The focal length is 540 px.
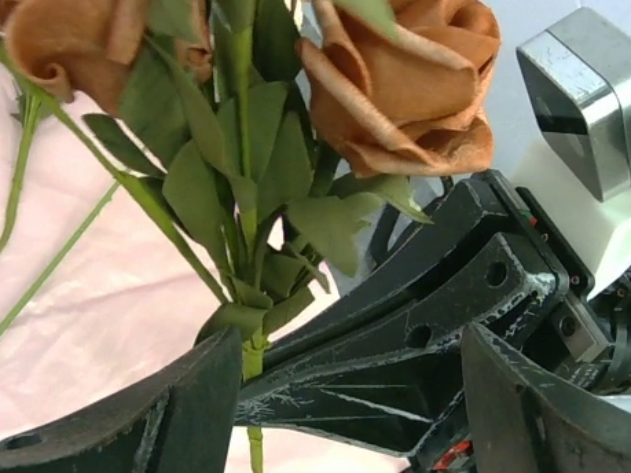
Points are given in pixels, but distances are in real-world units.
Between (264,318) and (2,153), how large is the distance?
0.41 meters

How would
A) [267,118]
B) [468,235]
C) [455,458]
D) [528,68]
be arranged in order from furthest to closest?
[455,458] > [468,235] > [528,68] > [267,118]

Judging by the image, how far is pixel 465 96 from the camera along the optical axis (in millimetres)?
105

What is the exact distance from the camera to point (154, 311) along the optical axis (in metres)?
0.48

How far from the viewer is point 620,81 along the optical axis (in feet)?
0.44

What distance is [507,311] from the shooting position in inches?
6.24

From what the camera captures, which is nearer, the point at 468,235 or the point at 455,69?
the point at 455,69

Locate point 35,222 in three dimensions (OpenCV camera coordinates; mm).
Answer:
(-235, -11, 471)

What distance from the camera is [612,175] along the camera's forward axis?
0.15 metres

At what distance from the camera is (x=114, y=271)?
1.588ft

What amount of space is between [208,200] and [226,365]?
0.04 metres

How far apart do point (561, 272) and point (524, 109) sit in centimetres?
53.4

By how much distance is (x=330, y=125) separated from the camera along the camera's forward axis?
0.12 metres

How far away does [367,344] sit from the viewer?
0.589 feet

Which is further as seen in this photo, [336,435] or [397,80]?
[336,435]

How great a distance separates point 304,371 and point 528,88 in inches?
4.61

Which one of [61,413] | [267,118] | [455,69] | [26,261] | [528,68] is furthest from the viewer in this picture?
[26,261]

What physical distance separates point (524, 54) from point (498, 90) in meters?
0.53

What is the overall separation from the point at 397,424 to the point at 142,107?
0.478 ft

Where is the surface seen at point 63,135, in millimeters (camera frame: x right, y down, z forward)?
(-228, -91, 514)

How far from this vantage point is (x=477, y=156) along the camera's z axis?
116mm

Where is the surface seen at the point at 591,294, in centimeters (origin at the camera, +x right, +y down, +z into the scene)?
(8.7, 1.8, 16.2)
